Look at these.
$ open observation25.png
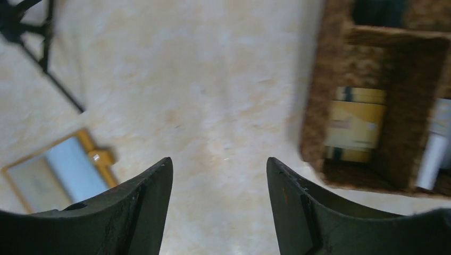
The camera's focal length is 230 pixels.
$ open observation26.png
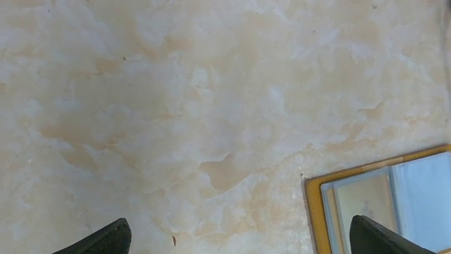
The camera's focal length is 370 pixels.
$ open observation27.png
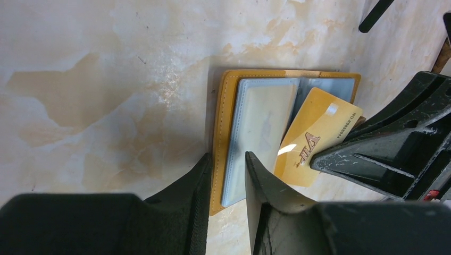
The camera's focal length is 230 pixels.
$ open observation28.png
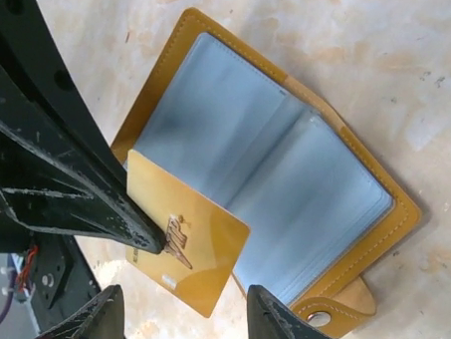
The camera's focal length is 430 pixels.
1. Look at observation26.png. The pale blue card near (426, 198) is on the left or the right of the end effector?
Relative to the gripper, the pale blue card near (426, 198) is on the right.
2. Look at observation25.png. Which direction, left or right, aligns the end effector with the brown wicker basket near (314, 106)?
For alignment with the brown wicker basket near (314, 106), the direction of travel is right.
